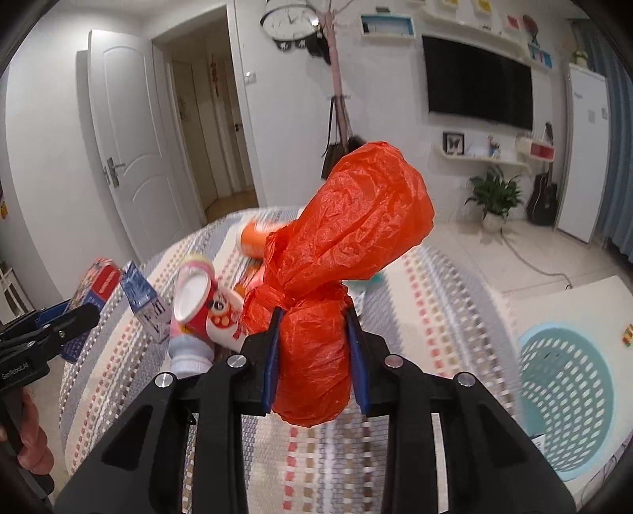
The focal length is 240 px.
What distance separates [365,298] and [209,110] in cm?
342.3

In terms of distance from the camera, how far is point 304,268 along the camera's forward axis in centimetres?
10.6

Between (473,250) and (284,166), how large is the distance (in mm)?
1520

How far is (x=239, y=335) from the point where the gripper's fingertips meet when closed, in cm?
10.2

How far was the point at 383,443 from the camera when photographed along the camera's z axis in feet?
0.438

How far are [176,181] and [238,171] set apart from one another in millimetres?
1393

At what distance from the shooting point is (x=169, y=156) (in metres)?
1.747

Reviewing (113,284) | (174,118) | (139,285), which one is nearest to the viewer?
(113,284)

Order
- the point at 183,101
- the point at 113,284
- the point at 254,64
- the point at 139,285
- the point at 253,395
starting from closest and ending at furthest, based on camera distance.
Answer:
the point at 253,395
the point at 113,284
the point at 139,285
the point at 254,64
the point at 183,101

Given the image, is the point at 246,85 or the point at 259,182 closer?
the point at 246,85

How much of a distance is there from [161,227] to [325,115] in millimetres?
1505

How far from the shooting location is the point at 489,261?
1.356m

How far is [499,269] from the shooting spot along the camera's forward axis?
1.277 metres

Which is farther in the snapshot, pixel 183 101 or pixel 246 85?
pixel 183 101

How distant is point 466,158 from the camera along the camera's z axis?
1.454m

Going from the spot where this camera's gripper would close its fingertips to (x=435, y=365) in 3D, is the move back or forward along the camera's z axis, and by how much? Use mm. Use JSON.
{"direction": "forward", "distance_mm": 48}

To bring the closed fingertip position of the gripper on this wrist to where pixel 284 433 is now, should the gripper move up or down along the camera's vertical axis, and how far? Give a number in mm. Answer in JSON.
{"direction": "down", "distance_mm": 98}

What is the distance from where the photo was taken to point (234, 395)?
62mm

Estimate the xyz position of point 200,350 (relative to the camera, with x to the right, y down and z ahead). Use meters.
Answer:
(-0.100, 0.080, 0.181)

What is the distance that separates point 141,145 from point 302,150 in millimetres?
1244

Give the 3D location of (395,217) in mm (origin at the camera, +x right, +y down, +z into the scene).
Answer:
(29, -15, 88)

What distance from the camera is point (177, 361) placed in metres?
0.164

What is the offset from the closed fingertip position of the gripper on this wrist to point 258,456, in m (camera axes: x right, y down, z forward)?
(-0.045, 0.112, 0.003)

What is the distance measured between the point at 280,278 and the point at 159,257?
390 mm

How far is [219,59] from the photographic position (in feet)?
7.312

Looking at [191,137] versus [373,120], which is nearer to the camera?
[373,120]

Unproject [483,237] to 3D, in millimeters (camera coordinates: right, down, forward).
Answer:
(1300, -153, 1581)
